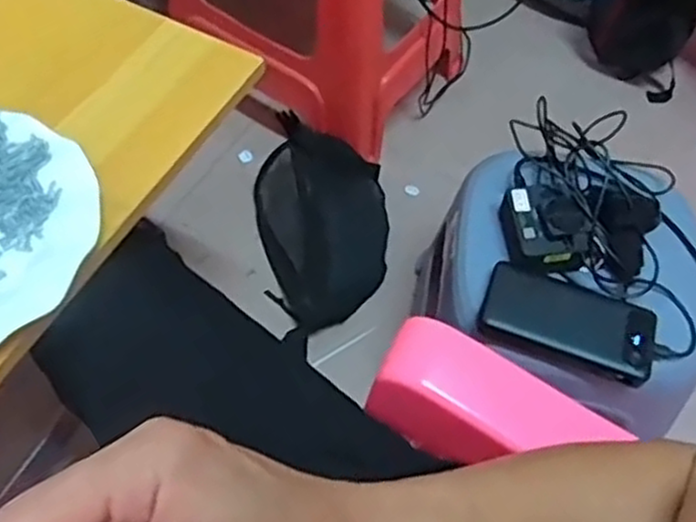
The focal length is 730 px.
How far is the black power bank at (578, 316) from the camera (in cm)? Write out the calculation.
Edge pixels: (485, 294), (655, 353)
Physical size ≈ 16.8 cm
Size in pixels = √((655 - 485)² + (353 - 294)²) = 180 px
Distance from the camera = focal length · physical size / size in pixels = 730 · 16.8 / 180 = 68.1 cm
